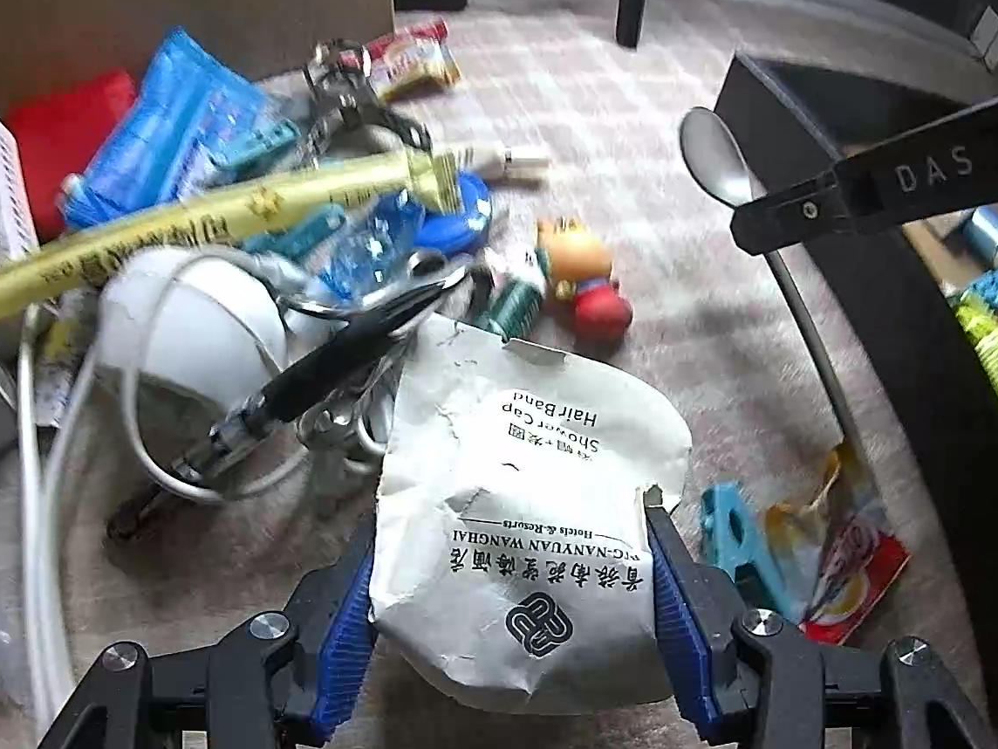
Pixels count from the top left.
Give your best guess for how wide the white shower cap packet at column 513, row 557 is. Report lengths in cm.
5.5 centimetres or so.
